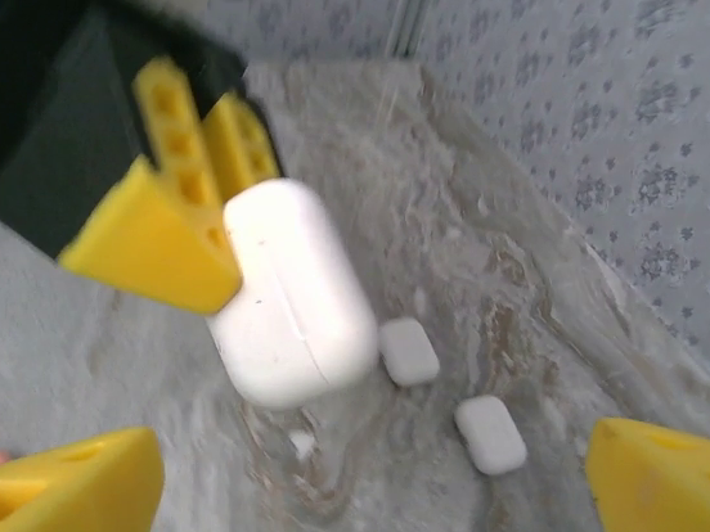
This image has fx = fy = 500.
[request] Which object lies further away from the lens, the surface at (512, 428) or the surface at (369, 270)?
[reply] the surface at (369, 270)
